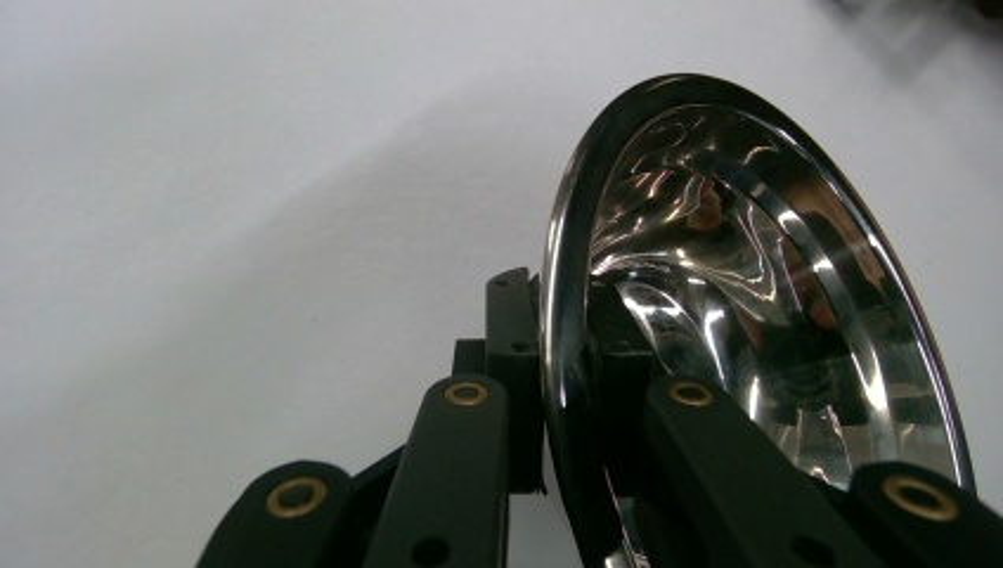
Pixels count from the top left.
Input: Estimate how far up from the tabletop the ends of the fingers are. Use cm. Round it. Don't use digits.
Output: five centimetres
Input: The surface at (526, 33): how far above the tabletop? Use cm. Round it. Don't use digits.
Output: zero centimetres
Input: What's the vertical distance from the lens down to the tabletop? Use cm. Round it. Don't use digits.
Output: fifteen centimetres
